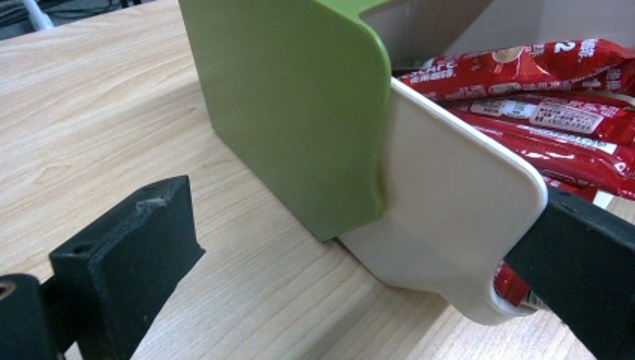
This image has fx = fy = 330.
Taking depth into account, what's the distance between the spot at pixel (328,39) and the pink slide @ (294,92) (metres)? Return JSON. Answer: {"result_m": null}
Tell me the distance from the viewpoint to the sachets @ (541,83). I need it in metres. Return JSON. Answer: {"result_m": 0.146}
